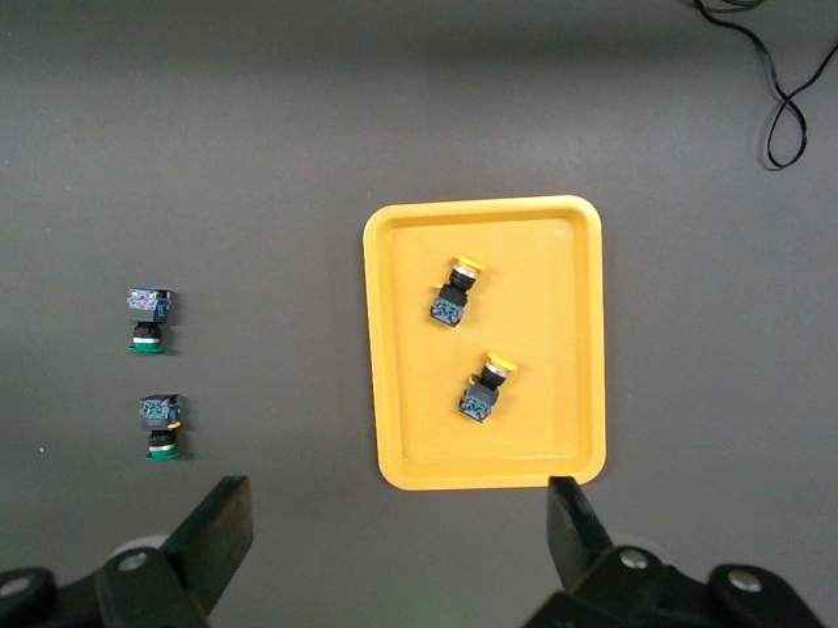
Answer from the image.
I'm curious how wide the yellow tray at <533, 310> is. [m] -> 0.27
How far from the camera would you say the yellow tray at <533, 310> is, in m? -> 0.60
